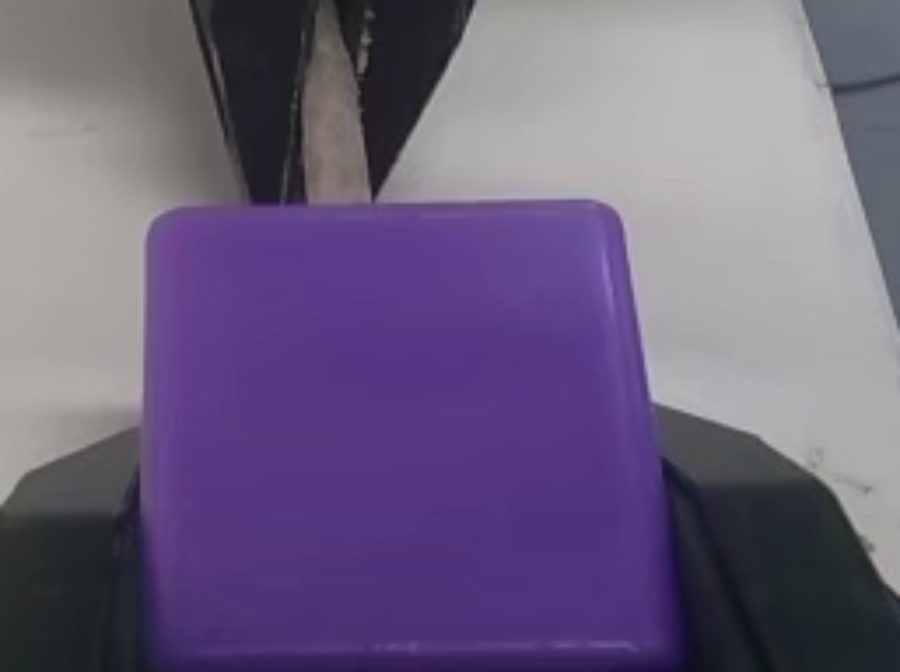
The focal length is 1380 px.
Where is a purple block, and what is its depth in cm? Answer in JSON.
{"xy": [404, 481], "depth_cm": 7.5}
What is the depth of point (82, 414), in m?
0.11
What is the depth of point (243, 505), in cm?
7.5
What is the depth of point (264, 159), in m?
0.11
